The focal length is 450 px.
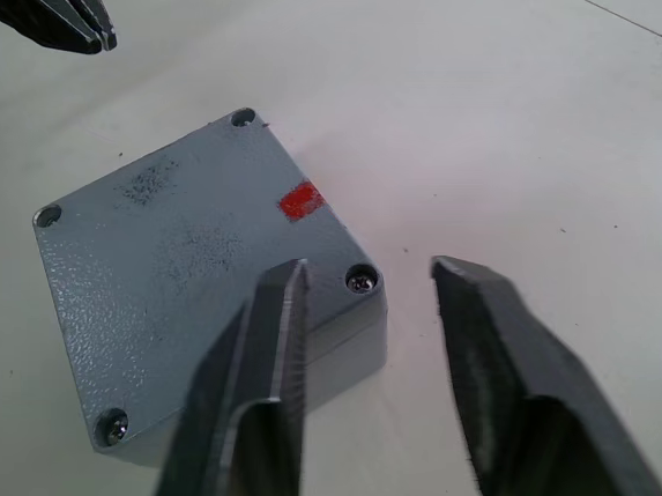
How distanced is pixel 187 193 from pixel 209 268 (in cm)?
2.7

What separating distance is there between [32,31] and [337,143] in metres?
0.114

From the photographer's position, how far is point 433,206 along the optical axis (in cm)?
17.2

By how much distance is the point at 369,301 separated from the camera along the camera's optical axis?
0.342ft

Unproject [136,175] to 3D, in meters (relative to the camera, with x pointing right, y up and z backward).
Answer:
(-0.058, 0.022, -0.136)

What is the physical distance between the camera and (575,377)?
6.2 centimetres

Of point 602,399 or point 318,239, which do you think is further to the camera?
point 318,239

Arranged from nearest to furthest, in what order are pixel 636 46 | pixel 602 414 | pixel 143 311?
pixel 602 414, pixel 143 311, pixel 636 46

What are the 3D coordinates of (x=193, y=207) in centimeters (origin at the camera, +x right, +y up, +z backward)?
(-3.8, 1.1, -12.6)

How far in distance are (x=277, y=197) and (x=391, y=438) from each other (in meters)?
0.076

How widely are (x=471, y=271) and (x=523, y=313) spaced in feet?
0.056

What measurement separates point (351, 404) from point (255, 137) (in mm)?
87

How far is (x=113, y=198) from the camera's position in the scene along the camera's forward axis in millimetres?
132

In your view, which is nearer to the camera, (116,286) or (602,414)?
(602,414)

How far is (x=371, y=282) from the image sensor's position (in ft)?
0.349

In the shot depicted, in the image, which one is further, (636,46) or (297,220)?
(636,46)

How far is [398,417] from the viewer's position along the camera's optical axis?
133 mm

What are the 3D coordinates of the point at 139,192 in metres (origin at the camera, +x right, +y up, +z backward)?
(-0.056, 0.016, -0.132)

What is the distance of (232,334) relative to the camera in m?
0.072

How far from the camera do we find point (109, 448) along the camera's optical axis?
0.312 ft

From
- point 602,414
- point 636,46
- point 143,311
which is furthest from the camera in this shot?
point 636,46

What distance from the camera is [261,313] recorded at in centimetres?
7.7

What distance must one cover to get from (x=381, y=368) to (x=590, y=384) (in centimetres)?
8.4
